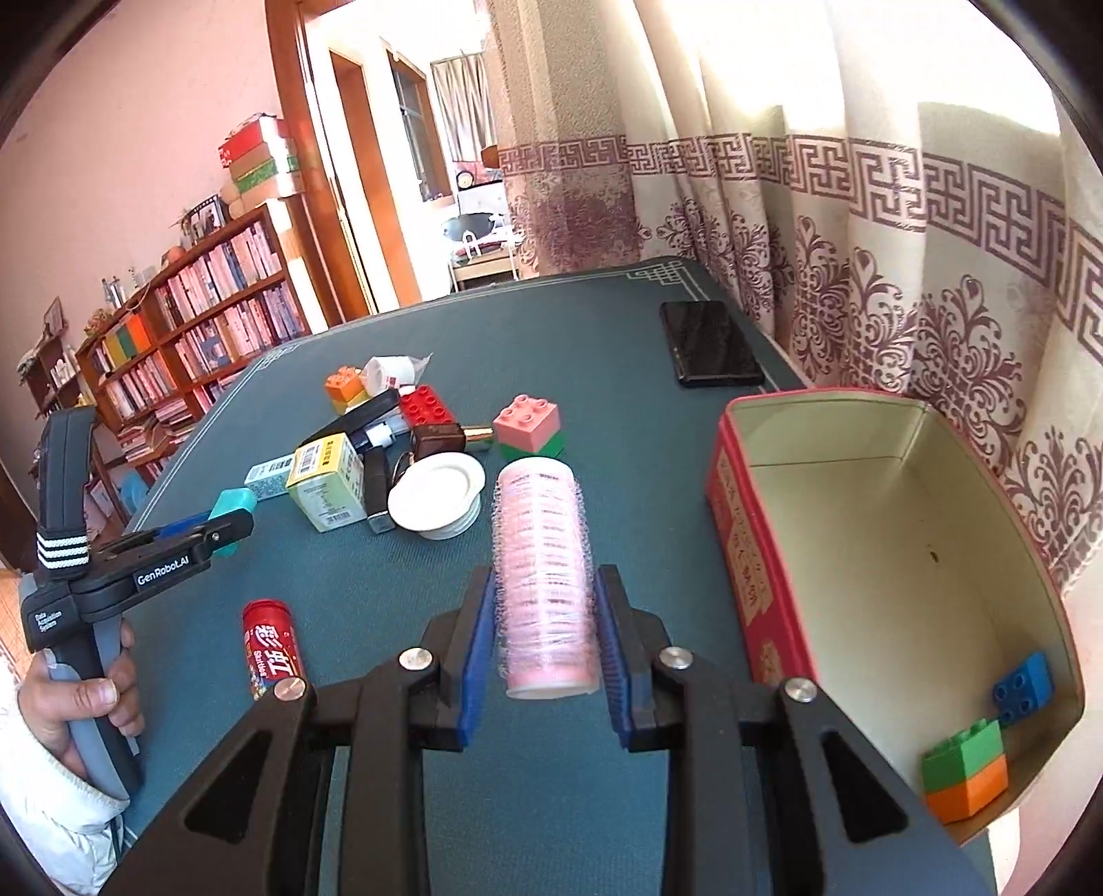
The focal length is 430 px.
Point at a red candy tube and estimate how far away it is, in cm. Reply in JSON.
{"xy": [273, 648], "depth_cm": 19.1}
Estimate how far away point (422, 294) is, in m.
2.534
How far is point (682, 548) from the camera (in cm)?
23.0
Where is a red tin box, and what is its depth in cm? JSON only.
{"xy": [752, 552], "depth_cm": 17.0}
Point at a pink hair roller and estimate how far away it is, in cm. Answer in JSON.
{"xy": [545, 579], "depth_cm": 10.9}
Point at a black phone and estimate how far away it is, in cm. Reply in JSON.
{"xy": [711, 343], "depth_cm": 37.0}
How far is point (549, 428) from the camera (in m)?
0.285
